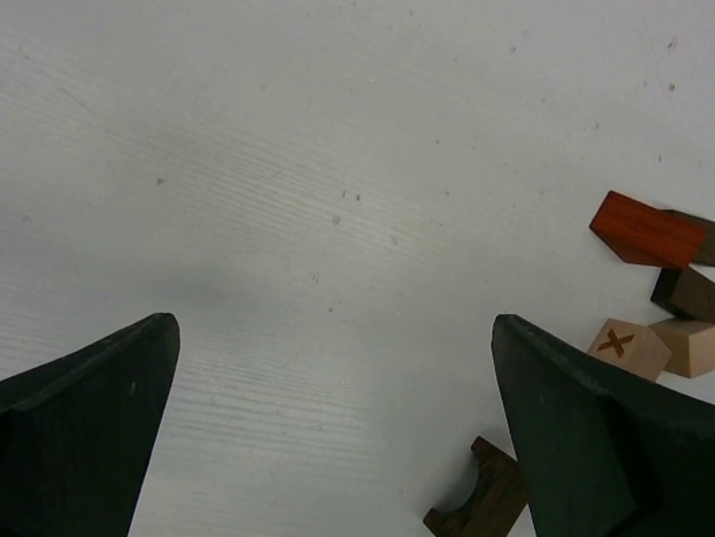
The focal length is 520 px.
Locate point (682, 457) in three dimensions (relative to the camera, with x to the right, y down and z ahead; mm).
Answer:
(40, 23, 64)

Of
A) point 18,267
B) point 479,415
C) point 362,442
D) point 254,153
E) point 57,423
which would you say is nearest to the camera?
point 57,423

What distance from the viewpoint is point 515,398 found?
0.429 ft

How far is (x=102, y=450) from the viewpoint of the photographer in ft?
0.351

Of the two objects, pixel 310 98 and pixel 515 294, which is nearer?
pixel 310 98

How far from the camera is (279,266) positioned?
258mm

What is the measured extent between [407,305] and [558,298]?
4.23 inches

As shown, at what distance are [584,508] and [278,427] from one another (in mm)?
194

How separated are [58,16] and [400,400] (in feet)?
0.798

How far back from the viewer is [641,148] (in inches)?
13.40

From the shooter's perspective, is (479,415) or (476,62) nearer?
(476,62)

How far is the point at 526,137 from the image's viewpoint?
12.02 inches

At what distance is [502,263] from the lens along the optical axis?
0.307m

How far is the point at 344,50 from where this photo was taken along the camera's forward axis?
0.260 meters

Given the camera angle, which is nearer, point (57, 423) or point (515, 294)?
point (57, 423)

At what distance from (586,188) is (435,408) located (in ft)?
0.546

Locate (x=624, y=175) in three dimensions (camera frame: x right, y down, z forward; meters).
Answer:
(0.174, -0.061, 0.337)

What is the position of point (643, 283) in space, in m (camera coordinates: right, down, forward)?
(0.195, 0.011, 0.354)

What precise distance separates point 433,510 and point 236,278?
0.179 meters

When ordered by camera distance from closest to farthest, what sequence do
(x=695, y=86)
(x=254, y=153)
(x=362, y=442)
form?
1. (x=254, y=153)
2. (x=362, y=442)
3. (x=695, y=86)

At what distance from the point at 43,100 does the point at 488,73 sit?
0.728ft

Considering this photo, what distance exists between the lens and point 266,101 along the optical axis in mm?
248

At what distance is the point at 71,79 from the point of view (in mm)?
217
